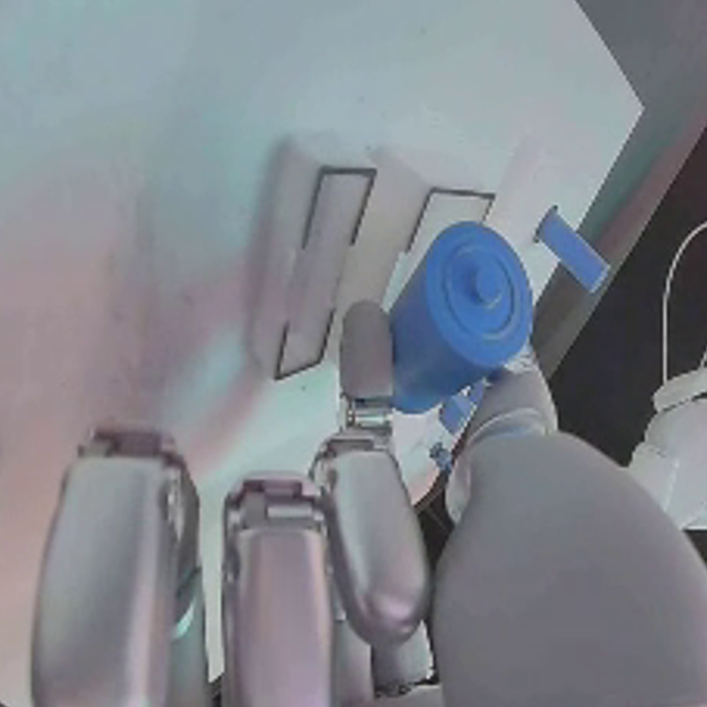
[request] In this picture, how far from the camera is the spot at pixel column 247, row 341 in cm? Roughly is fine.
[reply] 13
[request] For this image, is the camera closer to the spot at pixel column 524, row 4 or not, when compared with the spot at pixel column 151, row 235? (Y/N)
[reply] N
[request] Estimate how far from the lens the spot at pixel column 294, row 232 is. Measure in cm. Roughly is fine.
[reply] 11
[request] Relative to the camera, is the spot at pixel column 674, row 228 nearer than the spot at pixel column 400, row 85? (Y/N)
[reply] N
